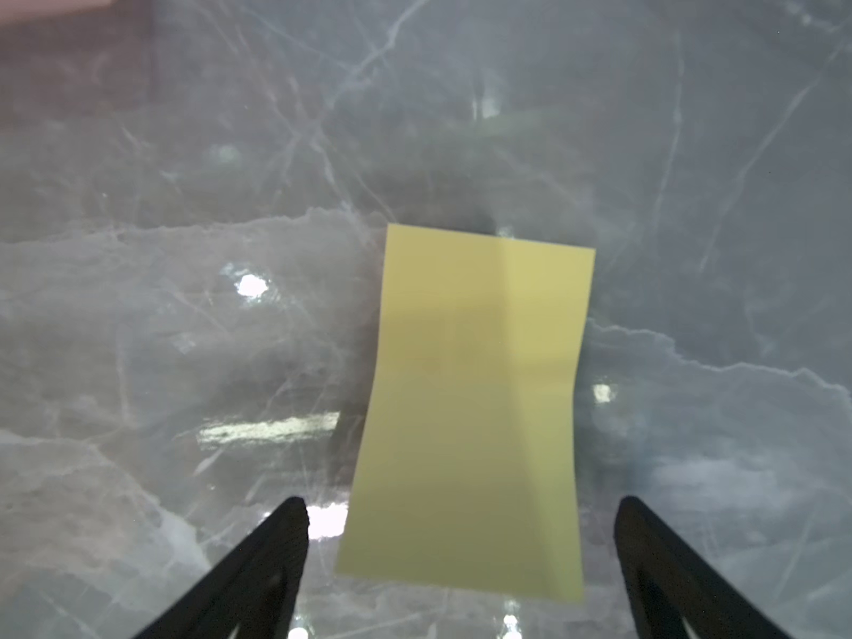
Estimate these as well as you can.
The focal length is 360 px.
[INFO] Wrist camera up/down from the tool axis toward the creased yellow page at [470, 409]: Up.
[INFO] the creased yellow page at [470, 409] depth from viewpoint: 3.6 in.
